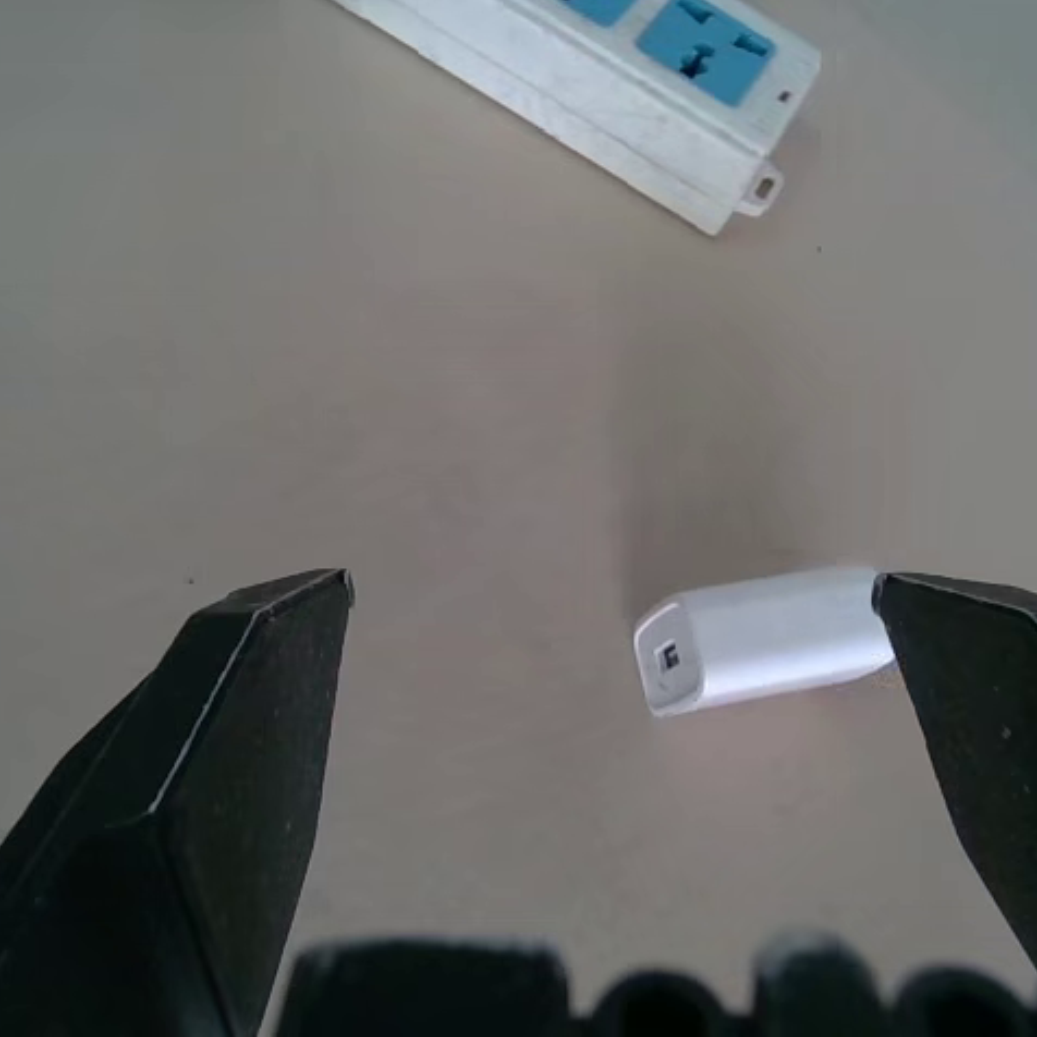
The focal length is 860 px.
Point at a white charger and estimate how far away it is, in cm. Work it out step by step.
Position in the image: (798, 632)
Opposite edges: (750, 582), (771, 693)
Size in the image = √((771 − 750)² + (693 − 582)²) = 113 px
Physical size ≈ 2.5 cm
Depth = focal length × physical size ÷ size in the image = 860 × 2.5 ÷ 113 = 19.0 cm
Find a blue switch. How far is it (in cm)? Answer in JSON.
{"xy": [696, 40], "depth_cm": 24.9}
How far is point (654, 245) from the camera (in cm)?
26.6
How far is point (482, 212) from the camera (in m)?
0.25
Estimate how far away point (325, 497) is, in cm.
20.9
